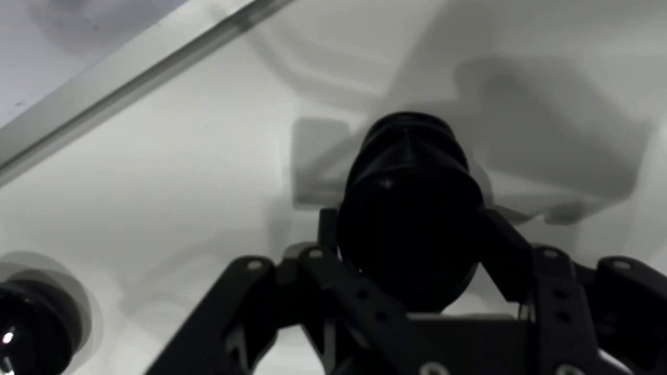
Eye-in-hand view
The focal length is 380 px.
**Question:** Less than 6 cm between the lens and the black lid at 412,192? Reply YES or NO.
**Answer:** NO

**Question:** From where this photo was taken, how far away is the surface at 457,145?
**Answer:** Approx. 15.2 cm

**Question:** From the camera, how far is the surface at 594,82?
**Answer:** Approx. 15.0 cm

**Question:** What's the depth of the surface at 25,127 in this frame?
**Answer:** Approx. 16.2 cm

